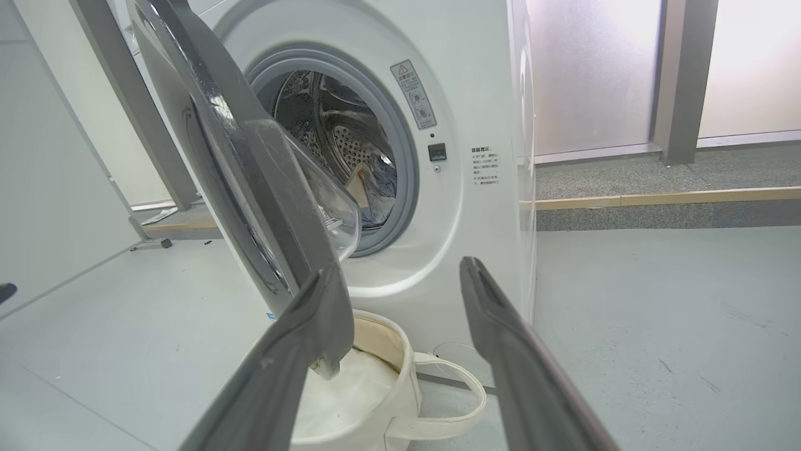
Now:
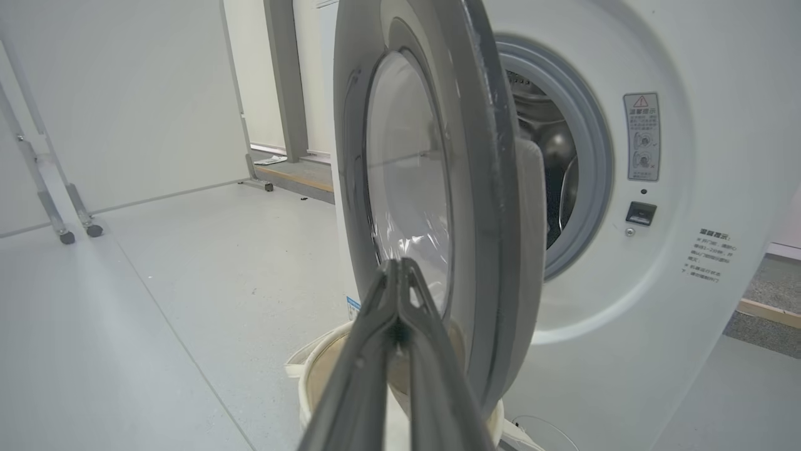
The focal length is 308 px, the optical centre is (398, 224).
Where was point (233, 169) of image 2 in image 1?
[119, 236]
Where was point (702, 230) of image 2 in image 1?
[472, 149]
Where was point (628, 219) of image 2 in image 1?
[432, 159]
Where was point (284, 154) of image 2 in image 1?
[173, 205]
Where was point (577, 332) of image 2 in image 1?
[438, 261]
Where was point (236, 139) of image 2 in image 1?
[110, 206]
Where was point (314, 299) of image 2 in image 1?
[242, 333]
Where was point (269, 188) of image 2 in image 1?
[167, 244]
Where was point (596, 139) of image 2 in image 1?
[386, 106]
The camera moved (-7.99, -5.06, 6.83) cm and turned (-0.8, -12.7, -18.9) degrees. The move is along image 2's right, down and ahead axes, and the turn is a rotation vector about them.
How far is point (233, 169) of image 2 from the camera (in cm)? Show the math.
Same point in image 1: (119, 236)
Lens distortion: too large to triangulate
Depth ≈ 207.1 cm
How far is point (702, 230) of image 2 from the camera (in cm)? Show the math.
Same point in image 1: (472, 149)
Lens distortion: too large to triangulate
Depth ≈ 25.6 cm
